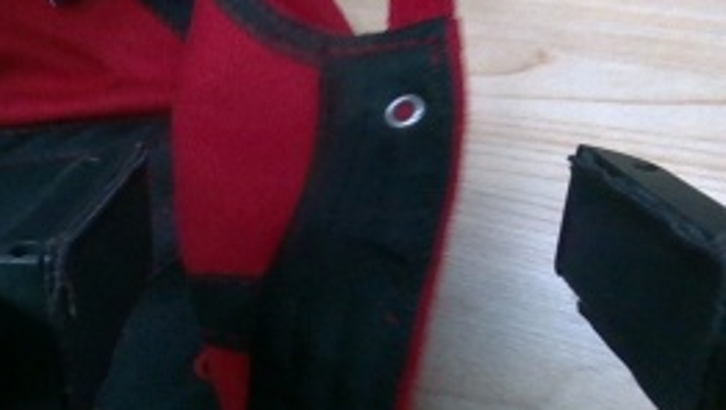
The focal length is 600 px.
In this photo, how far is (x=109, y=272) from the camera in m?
0.080

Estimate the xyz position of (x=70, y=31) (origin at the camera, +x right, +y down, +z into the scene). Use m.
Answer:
(-0.091, -0.054, 0.174)

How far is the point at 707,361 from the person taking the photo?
77mm

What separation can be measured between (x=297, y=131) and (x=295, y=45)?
20 mm

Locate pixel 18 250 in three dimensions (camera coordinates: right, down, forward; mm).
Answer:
(-39, 5, 65)

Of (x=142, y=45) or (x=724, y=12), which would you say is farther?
(x=724, y=12)

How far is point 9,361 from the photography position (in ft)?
0.219

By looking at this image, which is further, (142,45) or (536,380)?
(142,45)

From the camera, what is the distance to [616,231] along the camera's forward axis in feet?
0.301

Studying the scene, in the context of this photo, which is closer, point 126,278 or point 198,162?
point 126,278

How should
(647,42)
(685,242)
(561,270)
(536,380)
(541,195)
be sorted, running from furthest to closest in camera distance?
(647,42) → (541,195) → (536,380) → (561,270) → (685,242)

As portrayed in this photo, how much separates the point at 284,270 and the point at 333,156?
26mm

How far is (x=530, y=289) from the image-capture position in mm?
165

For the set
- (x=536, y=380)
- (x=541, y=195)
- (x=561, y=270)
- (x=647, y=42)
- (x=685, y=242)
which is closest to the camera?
(x=685, y=242)

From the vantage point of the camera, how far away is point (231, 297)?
0.400 feet

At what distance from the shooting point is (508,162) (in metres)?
0.182

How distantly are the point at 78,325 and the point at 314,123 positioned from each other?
0.074 m

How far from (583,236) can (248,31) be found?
0.274 ft

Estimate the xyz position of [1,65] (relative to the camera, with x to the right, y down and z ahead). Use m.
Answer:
(-0.108, -0.041, 0.166)

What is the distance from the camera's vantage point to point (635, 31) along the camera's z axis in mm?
205

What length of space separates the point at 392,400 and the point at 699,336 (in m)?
0.052

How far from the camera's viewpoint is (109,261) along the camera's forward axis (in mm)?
80

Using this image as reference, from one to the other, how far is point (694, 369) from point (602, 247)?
0.022 meters
